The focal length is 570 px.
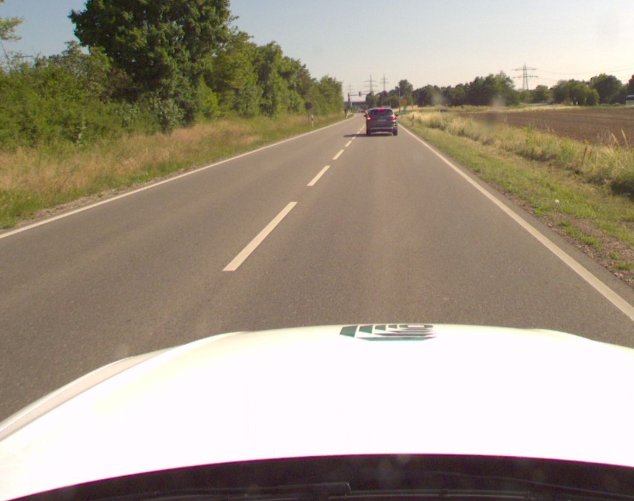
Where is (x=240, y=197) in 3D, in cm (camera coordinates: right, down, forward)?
(-131, -94, 1028)

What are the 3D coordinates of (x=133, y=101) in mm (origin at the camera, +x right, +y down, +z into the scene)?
(-7311, -5916, 23109)

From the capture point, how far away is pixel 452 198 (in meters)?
9.31

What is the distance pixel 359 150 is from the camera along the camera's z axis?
2080 centimetres

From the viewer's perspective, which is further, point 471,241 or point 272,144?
point 272,144

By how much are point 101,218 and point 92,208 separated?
94 centimetres

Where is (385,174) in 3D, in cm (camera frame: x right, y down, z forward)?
(159, -170, 1300)

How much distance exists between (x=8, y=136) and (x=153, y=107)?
953cm

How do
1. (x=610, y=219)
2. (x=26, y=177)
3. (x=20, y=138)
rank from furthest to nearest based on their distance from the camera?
1. (x=20, y=138)
2. (x=26, y=177)
3. (x=610, y=219)

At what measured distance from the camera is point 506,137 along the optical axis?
22.1 meters

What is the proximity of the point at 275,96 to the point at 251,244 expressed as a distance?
41981 mm

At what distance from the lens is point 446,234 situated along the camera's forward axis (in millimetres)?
6853

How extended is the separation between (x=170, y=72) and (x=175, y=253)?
18.1m

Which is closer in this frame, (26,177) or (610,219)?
(610,219)

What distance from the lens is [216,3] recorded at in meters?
24.5

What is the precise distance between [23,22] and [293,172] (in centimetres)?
739

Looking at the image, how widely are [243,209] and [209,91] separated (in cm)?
2421

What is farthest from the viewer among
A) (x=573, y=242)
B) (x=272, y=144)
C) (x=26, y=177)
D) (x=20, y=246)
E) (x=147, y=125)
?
(x=272, y=144)

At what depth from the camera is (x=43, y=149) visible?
15.6 meters

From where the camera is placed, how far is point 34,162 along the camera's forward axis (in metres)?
14.5

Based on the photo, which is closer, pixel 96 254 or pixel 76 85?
pixel 96 254

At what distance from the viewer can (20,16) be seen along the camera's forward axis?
14067 millimetres

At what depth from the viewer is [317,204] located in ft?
30.2
